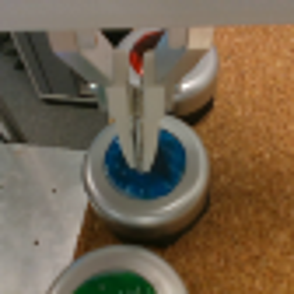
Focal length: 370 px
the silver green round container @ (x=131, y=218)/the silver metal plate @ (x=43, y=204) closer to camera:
the silver green round container
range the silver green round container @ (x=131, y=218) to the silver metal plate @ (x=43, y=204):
55 centimeters
